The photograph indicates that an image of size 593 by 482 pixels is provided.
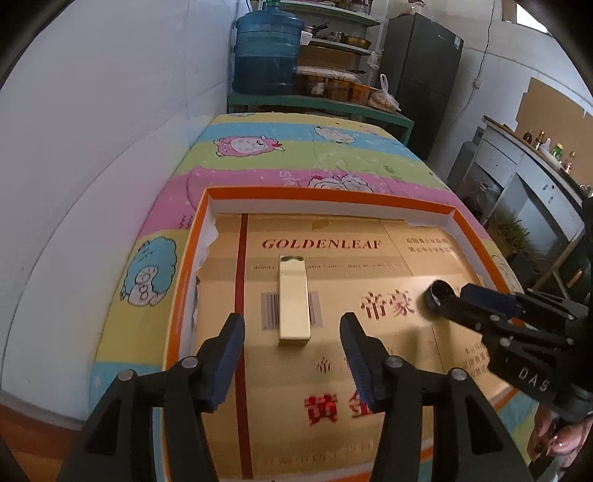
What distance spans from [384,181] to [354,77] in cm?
77.3

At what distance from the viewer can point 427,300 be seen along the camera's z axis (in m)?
0.167

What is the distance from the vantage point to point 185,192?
247mm

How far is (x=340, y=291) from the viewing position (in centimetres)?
16.8

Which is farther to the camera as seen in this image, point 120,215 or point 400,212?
point 400,212

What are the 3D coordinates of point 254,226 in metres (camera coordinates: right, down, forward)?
(-0.037, -0.029, 0.211)

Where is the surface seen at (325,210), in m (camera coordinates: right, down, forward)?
(0.032, -0.049, 0.228)

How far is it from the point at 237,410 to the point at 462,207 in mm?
444

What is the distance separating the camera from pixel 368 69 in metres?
1.354

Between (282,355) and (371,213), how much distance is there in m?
0.176

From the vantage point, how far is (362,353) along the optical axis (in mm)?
85

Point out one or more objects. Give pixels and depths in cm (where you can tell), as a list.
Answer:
- orange tray [326,196]: 21.8 cm
- cartoon-print quilt [296,156]: 33.8 cm
- white wall [92,148]
- gold rectangular box [294,298]: 14.0 cm
- dark fridge [418,77]
- blue water jug [265,51]

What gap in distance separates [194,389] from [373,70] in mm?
2159

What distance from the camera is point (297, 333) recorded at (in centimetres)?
12.6

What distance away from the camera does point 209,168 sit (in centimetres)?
28.9

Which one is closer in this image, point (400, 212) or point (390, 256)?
point (390, 256)

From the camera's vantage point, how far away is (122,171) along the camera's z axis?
0.530 ft

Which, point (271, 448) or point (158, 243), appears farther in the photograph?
point (158, 243)
